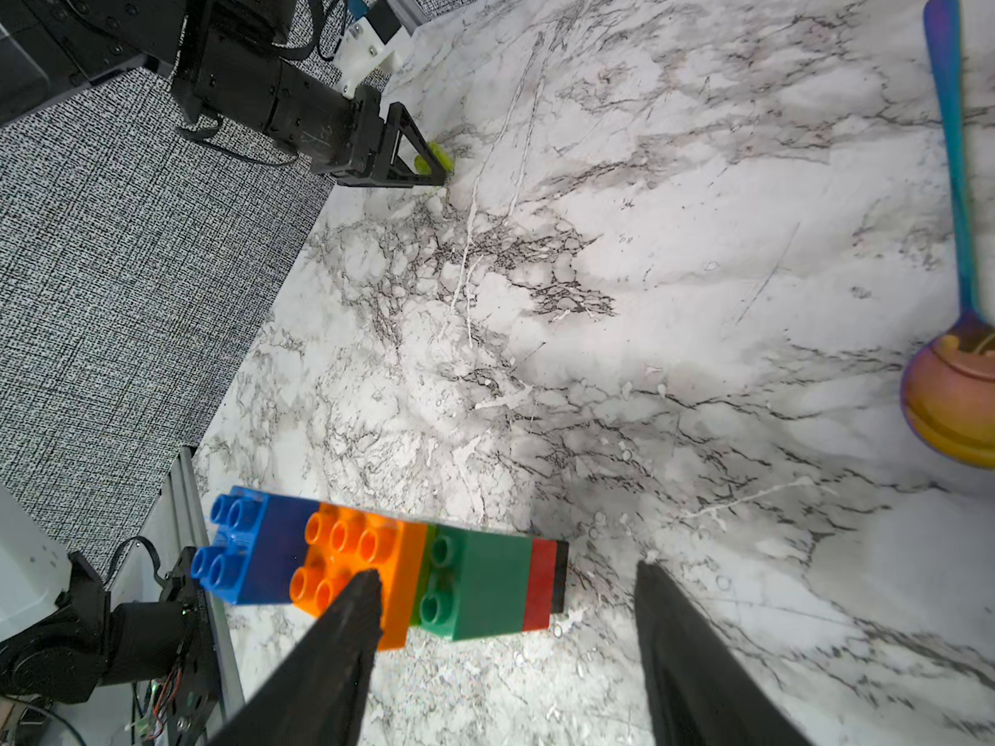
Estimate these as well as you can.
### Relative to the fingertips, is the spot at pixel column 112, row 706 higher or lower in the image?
Lower

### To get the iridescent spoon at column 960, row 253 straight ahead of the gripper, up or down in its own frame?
up

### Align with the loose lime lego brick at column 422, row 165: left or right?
left

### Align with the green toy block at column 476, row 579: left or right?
left

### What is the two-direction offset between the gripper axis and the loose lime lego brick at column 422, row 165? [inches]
left: 3.3 and up: 2.3

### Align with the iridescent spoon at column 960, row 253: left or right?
right

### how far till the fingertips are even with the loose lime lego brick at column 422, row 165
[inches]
15.2

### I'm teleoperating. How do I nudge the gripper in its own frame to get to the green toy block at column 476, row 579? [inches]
left: 0.4, down: 1.6 and forward: 1.4

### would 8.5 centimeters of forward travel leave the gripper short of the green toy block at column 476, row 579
No

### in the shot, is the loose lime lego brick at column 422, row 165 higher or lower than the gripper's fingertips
Higher

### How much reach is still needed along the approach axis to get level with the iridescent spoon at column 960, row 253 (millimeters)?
101

